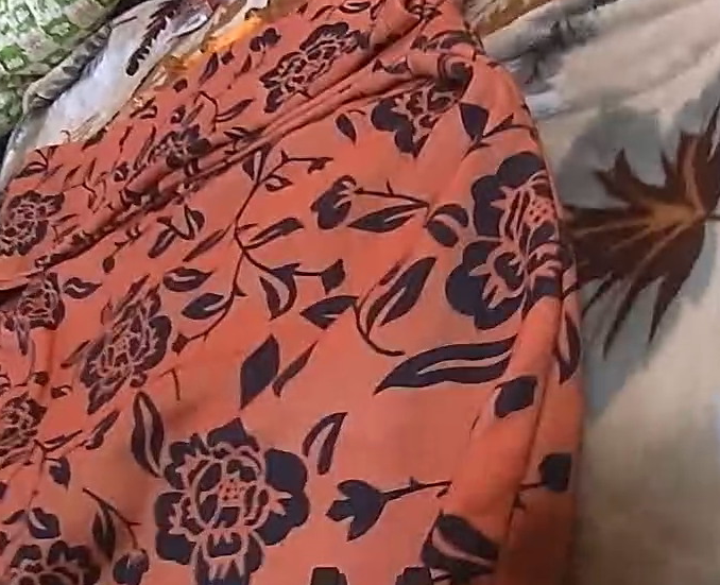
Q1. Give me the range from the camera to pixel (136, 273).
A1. 36.9 centimeters

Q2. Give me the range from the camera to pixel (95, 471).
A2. 25.8 centimeters

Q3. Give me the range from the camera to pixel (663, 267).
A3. 18.7 centimeters

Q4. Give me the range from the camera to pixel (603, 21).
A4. 28.3 centimeters

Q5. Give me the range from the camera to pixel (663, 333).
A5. 17.5 centimeters

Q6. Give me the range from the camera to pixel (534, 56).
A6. 30.3 centimeters

